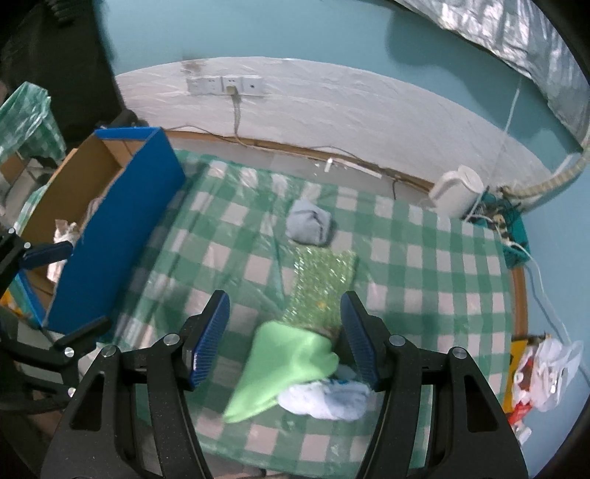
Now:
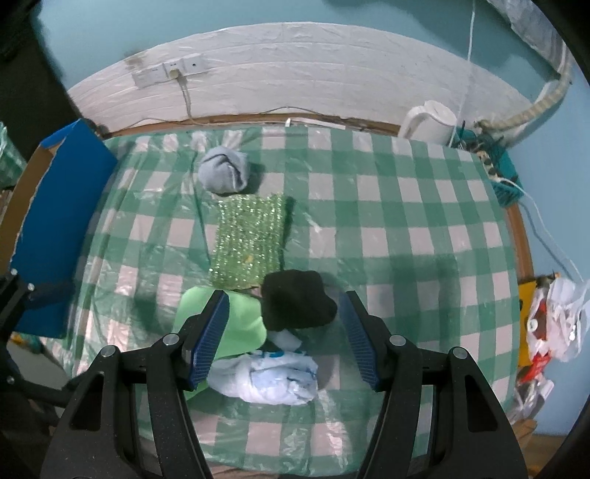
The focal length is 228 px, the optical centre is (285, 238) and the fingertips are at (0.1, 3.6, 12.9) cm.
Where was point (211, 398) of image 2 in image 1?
[274, 414]
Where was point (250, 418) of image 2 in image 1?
[305, 430]
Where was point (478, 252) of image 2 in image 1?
[485, 316]
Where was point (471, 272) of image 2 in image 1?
[477, 331]
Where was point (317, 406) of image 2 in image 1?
[358, 422]
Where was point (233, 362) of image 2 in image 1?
[308, 386]
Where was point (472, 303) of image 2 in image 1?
[474, 354]
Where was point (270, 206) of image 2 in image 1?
[342, 263]
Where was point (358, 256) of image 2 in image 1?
[400, 311]
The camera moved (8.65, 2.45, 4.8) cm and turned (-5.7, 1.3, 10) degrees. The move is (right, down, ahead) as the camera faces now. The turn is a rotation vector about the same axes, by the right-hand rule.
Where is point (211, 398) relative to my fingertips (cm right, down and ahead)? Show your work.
Same point in image 1: (274, 414)
Lens distortion: too large to triangulate
Estimated depth ≈ 17.0 cm
Right of the camera ≈ -7.1 cm
Down from the camera ≈ 15.3 cm
Offset = (right, down, depth) − fingertips = (-7.1, 15.3, 17.0) − (0.1, 3.6, 12.9) = (-7.2, 11.7, 4.1) cm
Is that point where the fingertips would close? no
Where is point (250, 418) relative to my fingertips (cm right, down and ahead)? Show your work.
Same point in image 1: (305, 430)
Lens distortion: too large to triangulate
Estimated depth ≈ 15.9 cm
Right of the camera ≈ -3.2 cm
Down from the camera ≈ 16.4 cm
Offset = (right, down, depth) − fingertips = (-3.2, 16.4, 15.9) − (0.1, 3.6, 12.9) = (-3.3, 12.8, 3.0) cm
Is that point where the fingertips would close? no
